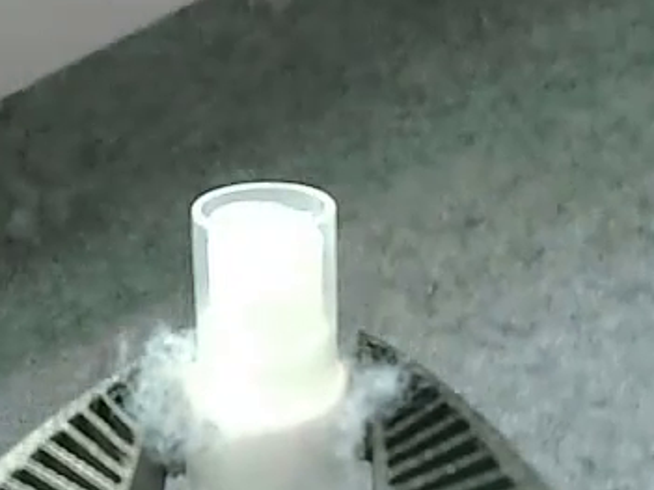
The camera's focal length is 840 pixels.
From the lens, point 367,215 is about 36.2 centimetres away.
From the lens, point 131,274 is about 37.0 centimetres away.
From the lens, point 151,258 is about 37.2 centimetres away.
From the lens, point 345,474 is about 10.7 centimetres away.
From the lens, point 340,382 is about 10.8 centimetres away.
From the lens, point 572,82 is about 37.5 centimetres away.
